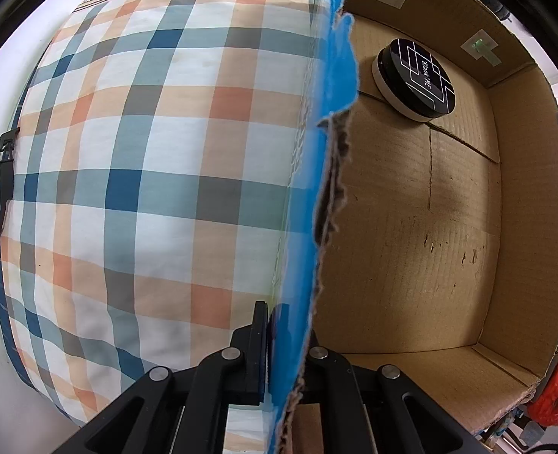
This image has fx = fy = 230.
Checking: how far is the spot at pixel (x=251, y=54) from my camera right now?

Approximately 156 mm

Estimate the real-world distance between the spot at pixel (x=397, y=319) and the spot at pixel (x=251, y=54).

Approximately 250 mm

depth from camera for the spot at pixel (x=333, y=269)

Approximately 156 mm

